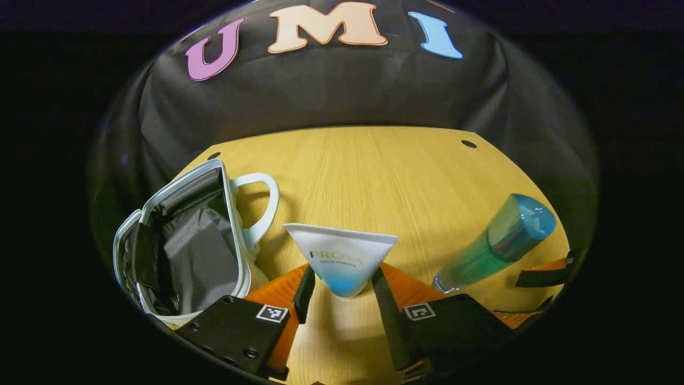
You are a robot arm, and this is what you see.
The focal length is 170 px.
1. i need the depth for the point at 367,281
That's 11.0 cm.
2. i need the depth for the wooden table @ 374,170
That's 31.9 cm.
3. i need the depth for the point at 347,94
That's 43.7 cm.
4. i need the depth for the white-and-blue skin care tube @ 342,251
That's 8.0 cm.
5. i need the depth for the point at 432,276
That's 15.4 cm.
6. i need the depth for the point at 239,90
That's 38.7 cm.
